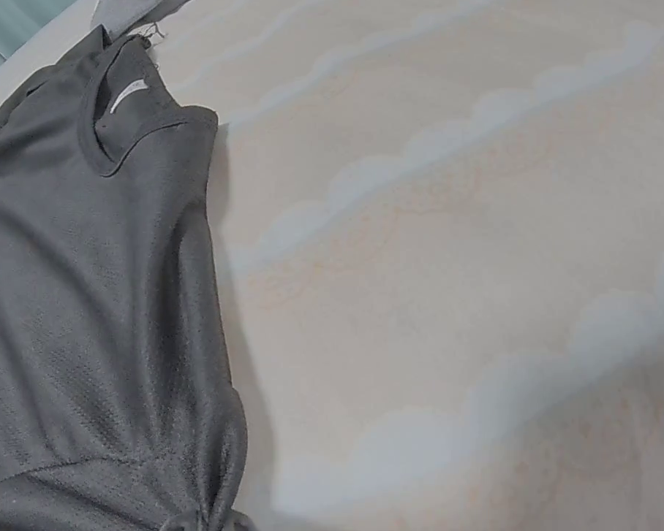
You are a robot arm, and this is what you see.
Query: depth from camera for the spot at pixel <480, 321>
A) 6 cm B) 15 cm C) 10 cm
Result: C) 10 cm
Query: Not the pixel distance, the real one: how far is the spot at pixel <126, 76> from the spot at pixel <540, 215>?
A) 14 cm B) 8 cm C) 48 cm D) 26 cm
Result: D) 26 cm
Query: From the camera, how far is the spot at pixel <460, 182>?
A) 26 cm B) 56 cm C) 12 cm
Result: C) 12 cm
Query: Does the spot at pixel <540, 215> lie beyond 5 cm of the camera?
A) Yes B) No
Result: A) Yes
